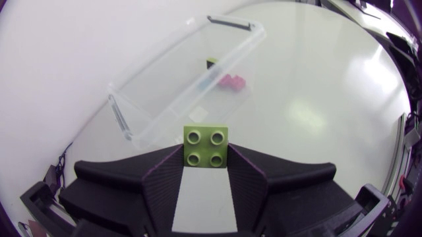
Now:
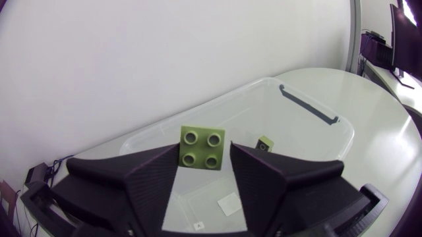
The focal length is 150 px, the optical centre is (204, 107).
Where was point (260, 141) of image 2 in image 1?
[207, 61]
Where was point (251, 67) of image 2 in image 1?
[199, 14]
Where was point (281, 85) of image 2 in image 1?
[208, 16]
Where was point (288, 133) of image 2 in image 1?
[228, 50]
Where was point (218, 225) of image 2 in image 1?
hidden
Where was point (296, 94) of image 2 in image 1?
[221, 19]
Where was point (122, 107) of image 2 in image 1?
[100, 80]
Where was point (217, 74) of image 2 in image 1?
[170, 27]
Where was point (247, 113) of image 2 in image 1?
[190, 43]
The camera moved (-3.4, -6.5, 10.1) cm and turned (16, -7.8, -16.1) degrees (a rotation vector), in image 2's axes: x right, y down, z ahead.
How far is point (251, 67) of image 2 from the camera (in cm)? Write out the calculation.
Match in image 1: (199, 14)
Lens distortion: too large to triangulate
Estimated depth ≈ 56.0 cm
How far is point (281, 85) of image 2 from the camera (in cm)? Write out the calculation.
Match in image 1: (208, 16)
Lens distortion: too large to triangulate
Estimated depth ≈ 23.6 cm
